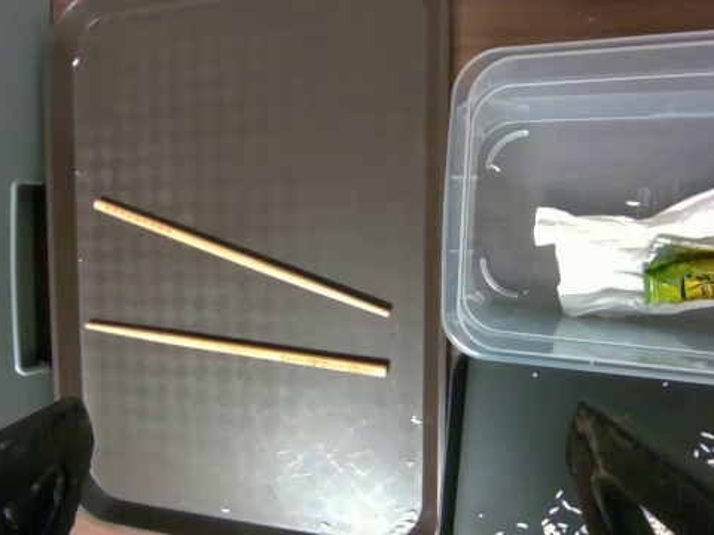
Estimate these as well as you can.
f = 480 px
For alignment with the snack wrapper located at 699,260, the direction of travel is right.
In the gripper's forward direction, the gap from the tips to the snack wrapper located at 699,260 measures 15.3 cm.
